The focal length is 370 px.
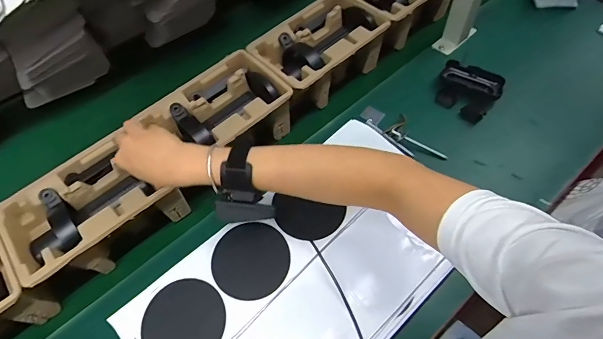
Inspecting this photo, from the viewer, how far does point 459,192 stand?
1.118 ft

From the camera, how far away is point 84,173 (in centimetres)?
53.9

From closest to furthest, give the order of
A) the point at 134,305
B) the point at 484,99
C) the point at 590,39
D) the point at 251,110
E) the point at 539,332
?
the point at 539,332
the point at 134,305
the point at 251,110
the point at 484,99
the point at 590,39

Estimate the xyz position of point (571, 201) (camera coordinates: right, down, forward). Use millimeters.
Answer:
(580, 70, 806)

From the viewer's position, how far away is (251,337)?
0.415 metres

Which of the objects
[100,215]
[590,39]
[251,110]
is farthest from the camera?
[590,39]

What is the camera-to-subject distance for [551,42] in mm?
891

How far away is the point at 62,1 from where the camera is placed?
0.693 meters

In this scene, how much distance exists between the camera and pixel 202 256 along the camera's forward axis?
459 mm

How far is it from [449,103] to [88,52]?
0.704 m

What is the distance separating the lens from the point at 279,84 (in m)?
0.594

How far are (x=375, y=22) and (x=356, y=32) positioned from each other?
5.5 cm

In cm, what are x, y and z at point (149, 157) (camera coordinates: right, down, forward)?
(-17.7, -1.3, 42.8)

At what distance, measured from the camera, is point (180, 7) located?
75.6 centimetres

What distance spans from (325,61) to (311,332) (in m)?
0.420

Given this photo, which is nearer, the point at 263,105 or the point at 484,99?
the point at 263,105

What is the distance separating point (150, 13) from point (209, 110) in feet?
1.034

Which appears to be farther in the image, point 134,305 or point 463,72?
point 463,72

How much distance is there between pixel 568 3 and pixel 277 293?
81.6cm

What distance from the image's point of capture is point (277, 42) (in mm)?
652

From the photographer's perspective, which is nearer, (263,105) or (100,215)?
(100,215)

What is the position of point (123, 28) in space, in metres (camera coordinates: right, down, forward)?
(-0.390, -0.310, 0.807)

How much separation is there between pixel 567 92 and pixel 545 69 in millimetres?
114
